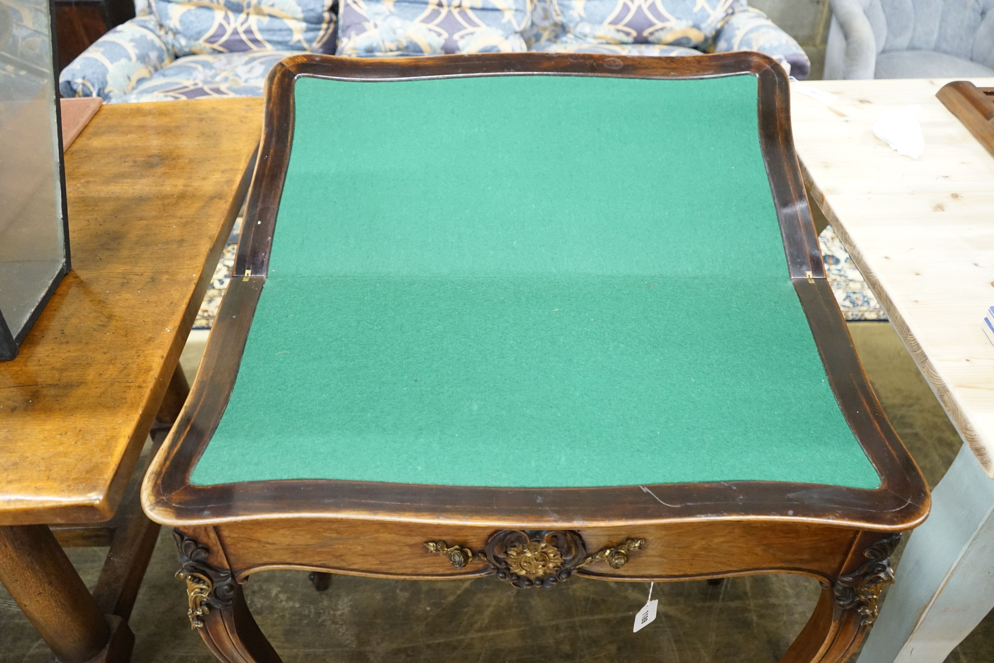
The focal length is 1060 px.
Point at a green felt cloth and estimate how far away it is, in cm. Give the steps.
Position in the image: (530, 294)
Endpoints: (266, 284), (798, 304)
Size in the image = √((798 − 266)² + (304 − 284)²) = 532 px
Actual size ≈ 65.7 cm
Depth = focal length × actual size / size in the image = 1060 × 65.7 / 532 = 130.9 cm
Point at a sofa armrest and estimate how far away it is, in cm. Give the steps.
Position in the image: (117, 61)
Endpoints: (61, 92), (164, 34)
Size in the image = √((164 − 61)² + (92 − 34)²) = 118 px
Actual size ≈ 25.4 cm
Depth = focal length × actual size / size in the image = 1060 × 25.4 / 118 = 228.2 cm
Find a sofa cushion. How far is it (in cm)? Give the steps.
Position in the image: (207, 77)
Endpoints: (113, 100), (294, 53)
Size in the image = √((294 − 113)² + (100 − 53)²) = 187 px
Actual size ≈ 41.0 cm
Depth = focal length × actual size / size in the image = 1060 × 41.0 / 187 = 232.4 cm
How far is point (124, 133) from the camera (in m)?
1.51
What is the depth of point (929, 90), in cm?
171.7
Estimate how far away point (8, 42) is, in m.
1.20
